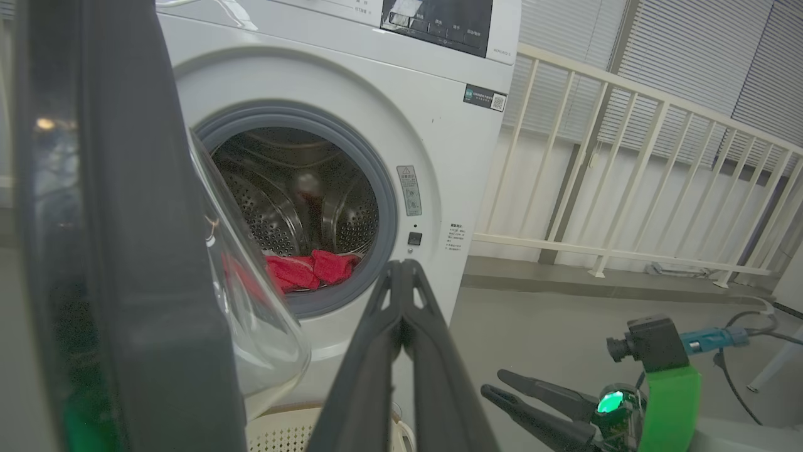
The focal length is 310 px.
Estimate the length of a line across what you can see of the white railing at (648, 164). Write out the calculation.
Real size ~ 78.2 cm
Opposite edges: (621, 257), (669, 94)
Size in pixels = sqrt((669 - 621)**2 + (257 - 94)**2) = 170 px
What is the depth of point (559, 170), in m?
1.50
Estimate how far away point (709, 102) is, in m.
1.42
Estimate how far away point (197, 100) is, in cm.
37.4
